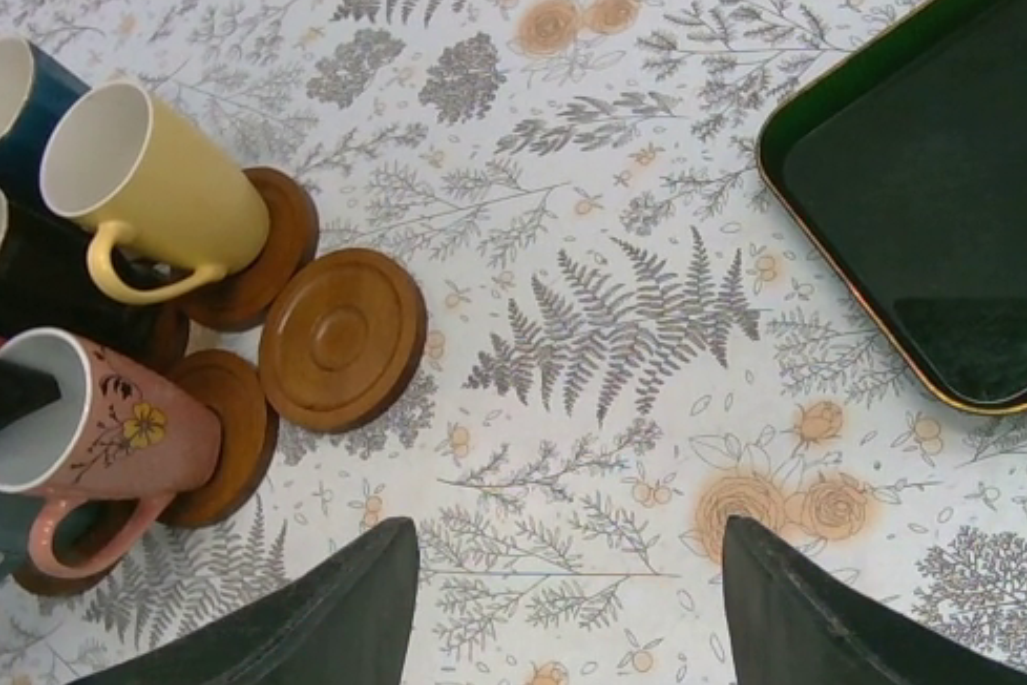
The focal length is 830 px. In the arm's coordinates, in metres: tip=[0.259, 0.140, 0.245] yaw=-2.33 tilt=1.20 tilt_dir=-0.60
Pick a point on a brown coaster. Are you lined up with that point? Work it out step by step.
Brown coaster: pixel (345, 337)
Going straight down, the gripper lands at: (777, 623)
Offset right in the picture ~ -0.231 m
Offset up in the picture ~ 0.165 m
Picture right, in the arm's axes = (cos(yaw), sin(yaw)) = (cos(-2.33), sin(-2.33)) = (-0.688, -0.725)
Picture up, in the arm's axes = (-sin(yaw), cos(yaw)) = (0.725, -0.688)
Move = offset right * picture right + offset up * picture up = -0.231 * (-0.688, -0.725) + 0.165 * (0.725, -0.688) = (0.279, 0.054) m
New position = tip + move = (0.259, 0.140) + (0.279, 0.054) = (0.538, 0.194) m
Distance to move = sqrt(0.279**2 + 0.054**2) = 0.284 m
Lined up (within 0.02 m)? 0.284 >= 0.02, so no
